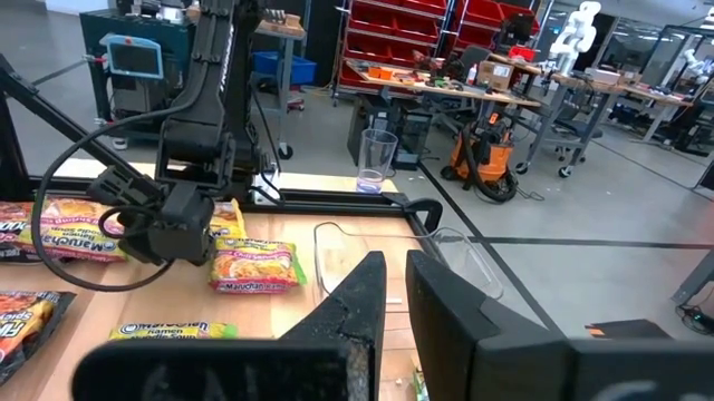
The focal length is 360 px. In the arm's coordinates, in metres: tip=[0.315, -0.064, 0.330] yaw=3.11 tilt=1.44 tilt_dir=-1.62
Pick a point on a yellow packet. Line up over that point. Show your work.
Yellow packet: pixel (202, 326)
Going straight down, the gripper lands: below the picture
Gap right in the picture ≈ -0.154 m
Gap up in the picture ≈ 0.228 m
Picture right, in the arm's axes = (cos(yaw), sin(yaw)) = (cos(3.11), sin(3.11)) = (-1.000, 0.032)
Picture up, in the arm's axes = (-sin(yaw), cos(yaw)) = (-0.032, -1.000)
Move = gap right × picture right + gap up × picture up = -0.154 × (-1.000, 0.032) + 0.228 × (-0.032, -1.000) = (0.147, -0.233) m
New position = tip + move = (0.315, -0.064) + (0.147, -0.233) = (0.462, -0.297) m
Distance to move = √(0.147² + (-0.233)²) = 0.275 m
Lined up before moving (within 0.02 m)? 0.275 ≥ 0.02, so no
